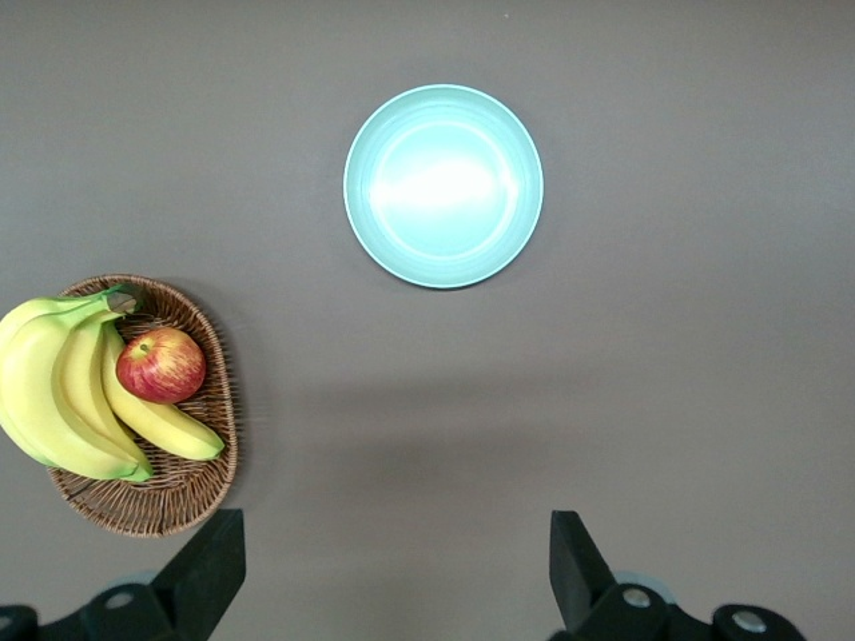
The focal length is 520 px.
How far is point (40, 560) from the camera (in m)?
0.585
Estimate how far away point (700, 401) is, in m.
0.557
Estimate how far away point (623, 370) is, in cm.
55.3
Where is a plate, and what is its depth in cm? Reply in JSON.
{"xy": [444, 174], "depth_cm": 52.5}
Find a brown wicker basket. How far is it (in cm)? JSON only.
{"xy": [185, 490], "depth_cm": 55.1}
